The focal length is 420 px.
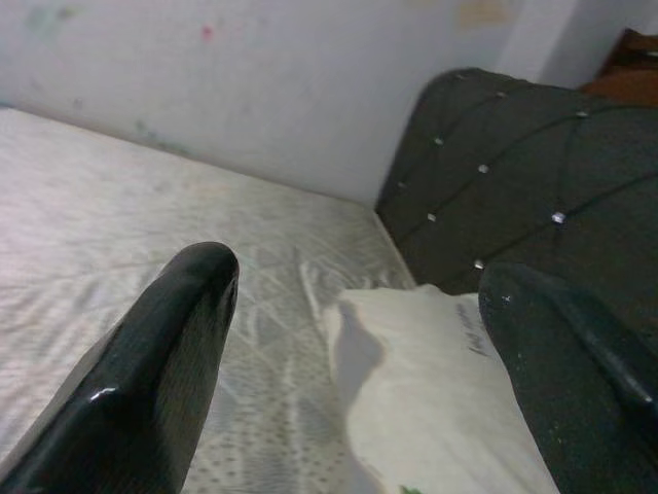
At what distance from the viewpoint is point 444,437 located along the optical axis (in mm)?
473

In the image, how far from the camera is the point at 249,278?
912 mm

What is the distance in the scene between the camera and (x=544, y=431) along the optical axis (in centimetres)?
8.0

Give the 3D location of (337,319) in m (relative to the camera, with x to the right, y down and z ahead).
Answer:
(0.003, 0.134, 0.758)

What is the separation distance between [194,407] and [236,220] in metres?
1.086

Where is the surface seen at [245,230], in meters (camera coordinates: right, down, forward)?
(-0.241, -0.041, 1.105)

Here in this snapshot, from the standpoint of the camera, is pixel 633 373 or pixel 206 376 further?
pixel 206 376

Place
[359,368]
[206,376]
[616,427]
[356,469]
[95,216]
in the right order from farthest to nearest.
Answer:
[95,216], [359,368], [356,469], [206,376], [616,427]

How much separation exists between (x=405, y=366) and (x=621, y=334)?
1.769 feet

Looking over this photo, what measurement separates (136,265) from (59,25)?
907 mm

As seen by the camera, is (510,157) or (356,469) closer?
(356,469)

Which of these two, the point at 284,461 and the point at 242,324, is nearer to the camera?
the point at 284,461

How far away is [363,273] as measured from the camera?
111.7 centimetres

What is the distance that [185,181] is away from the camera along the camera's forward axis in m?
1.237

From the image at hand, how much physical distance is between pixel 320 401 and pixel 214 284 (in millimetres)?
644

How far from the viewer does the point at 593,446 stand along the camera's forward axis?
6.6 centimetres

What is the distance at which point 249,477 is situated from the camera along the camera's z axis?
1.725 feet

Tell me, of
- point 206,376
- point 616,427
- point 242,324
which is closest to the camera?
point 616,427

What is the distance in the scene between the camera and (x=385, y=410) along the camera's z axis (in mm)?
530

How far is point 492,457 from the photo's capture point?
18.28 inches

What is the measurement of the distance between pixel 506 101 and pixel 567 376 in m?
1.071

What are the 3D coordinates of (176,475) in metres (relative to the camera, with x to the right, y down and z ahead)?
(-0.028, 0.040, 0.072)

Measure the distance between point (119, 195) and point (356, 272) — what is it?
627 mm
